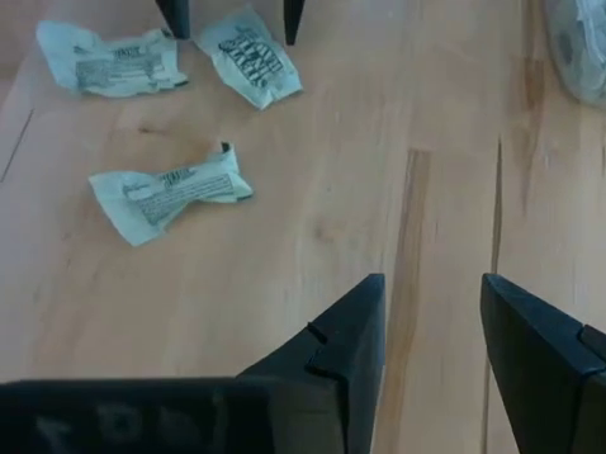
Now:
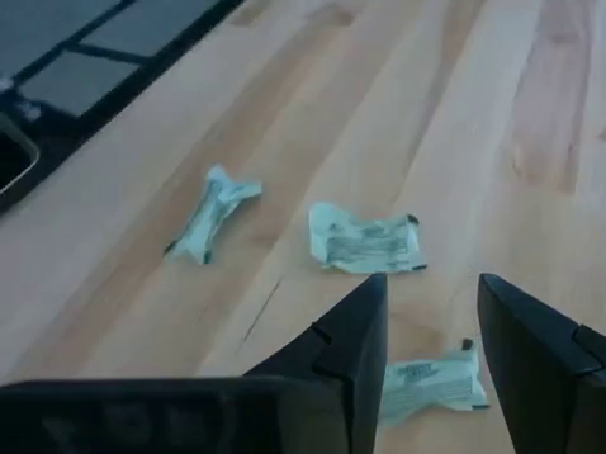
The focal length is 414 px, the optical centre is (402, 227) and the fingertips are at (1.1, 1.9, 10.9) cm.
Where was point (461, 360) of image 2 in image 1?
[218, 160]
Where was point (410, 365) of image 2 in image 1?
[171, 172]
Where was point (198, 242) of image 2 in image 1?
out of view
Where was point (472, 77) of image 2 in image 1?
out of view
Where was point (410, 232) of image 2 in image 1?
[164, 48]
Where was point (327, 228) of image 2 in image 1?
[70, 51]
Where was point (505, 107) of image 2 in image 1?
out of view
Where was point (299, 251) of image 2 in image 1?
[41, 78]
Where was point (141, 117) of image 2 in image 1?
out of view
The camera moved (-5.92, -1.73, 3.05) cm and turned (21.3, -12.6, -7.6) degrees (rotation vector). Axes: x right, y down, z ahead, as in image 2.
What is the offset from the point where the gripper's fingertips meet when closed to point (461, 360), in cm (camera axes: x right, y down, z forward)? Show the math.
In image 1: (218, 160)
Lens distortion: small
Without the rotation = (218, 160) rotated by (-21.3, 12.6, 7.6) degrees = (319, 299)
Shift in x = 319 - 461 = -142 px
Pixels from centre = 319 - 402 = -83 px
Depth = (focal length * move right - pixels from centre * move ahead) / shift = (414 * (-5.92) - (-83) * 3.05) / (-142) = (-2450.88 - (-253.15)) / (-142) = -2197.73 / (-142) = 15.5 cm
Right of the camera = (x - centre x) * depth / focal length = (461 - 402) * 15.5 / 414 = 2.2 cm
Down from the camera = (y - centre y) * depth / focal length = (360 - 227) * 15.5 / 414 = 5.0 cm
Offset = (right, down, depth) - fingertips = (2.2, 5.0, 15.5) - (1.1, 1.9, 10.9) = (1.1, 3.1, 4.6) cm
Would closing now pinch that exact spot? no
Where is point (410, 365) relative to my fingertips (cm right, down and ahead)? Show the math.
In image 1: (171, 172)
Lens distortion: small
Without the rotation = (171, 172) rotated by (-21.3, 12.6, 7.6) degrees = (277, 304)
Shift in x = 277 - 410 = -133 px
Pixels from centre = 277 - 402 = -125 px
Depth = (focal length * move right - pixels from centre * move ahead) / shift = (414 * (-5.92) - (-125) * 3.05) / (-133) = (-2450.88 - (-381.25)) / (-133) = -2069.63 / (-133) = 15.6 cm
Right of the camera = (x - centre x) * depth / focal length = (410 - 402) * 15.6 / 414 = 0.3 cm
Down from the camera = (y - centre y) * depth / focal length = (365 - 227) * 15.6 / 414 = 5.2 cm
Offset = (right, down, depth) - fingertips = (0.3, 5.2, 15.6) - (1.1, 1.9, 10.9) = (-0.8, 3.3, 4.7) cm
Would closing now pinch that exact spot? no
